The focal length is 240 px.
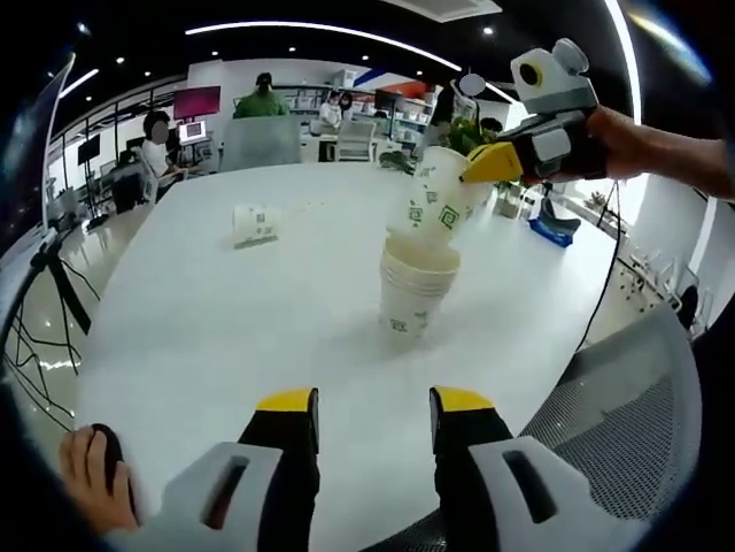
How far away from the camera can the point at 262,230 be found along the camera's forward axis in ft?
1.29

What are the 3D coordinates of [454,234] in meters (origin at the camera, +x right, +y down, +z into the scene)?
(0.066, -0.035, 0.191)

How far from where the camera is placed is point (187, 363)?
192 mm

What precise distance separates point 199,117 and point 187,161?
1.09 meters

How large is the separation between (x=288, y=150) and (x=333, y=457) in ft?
4.46

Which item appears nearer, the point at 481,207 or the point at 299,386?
the point at 299,386

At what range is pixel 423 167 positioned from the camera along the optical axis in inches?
7.26

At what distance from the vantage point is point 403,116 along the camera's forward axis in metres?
4.65

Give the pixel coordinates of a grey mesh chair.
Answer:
(626, 426)

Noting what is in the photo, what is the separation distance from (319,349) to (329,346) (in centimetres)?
1.0

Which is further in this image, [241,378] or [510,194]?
[510,194]

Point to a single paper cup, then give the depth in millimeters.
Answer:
(440, 201), 176 millimeters

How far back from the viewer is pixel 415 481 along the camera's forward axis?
14.2 cm

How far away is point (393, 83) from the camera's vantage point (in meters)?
4.44

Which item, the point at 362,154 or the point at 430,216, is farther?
the point at 362,154

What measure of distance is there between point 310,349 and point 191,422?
0.501 feet

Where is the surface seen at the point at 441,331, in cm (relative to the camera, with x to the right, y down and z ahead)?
(8.3, 6.8, 28.5)

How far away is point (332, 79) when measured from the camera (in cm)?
373.1

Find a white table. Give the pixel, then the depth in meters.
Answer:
(207, 334), 0.230 meters

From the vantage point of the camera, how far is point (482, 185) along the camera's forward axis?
17.4 cm
